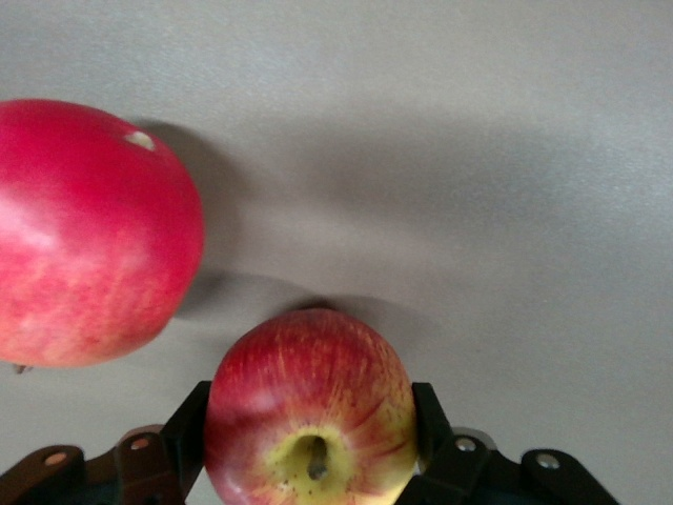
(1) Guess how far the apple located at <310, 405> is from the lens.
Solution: I'd estimate 4.6 in.
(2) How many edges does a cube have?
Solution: Twelve edges
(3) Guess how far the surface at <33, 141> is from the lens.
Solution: 3.8 in, roughly.
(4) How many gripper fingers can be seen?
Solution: There are two gripper fingers.
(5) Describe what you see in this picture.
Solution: A black gripper holds a red and yellow apple at the bottom of the view, with another round red fruit at the left on a plain grey surface.
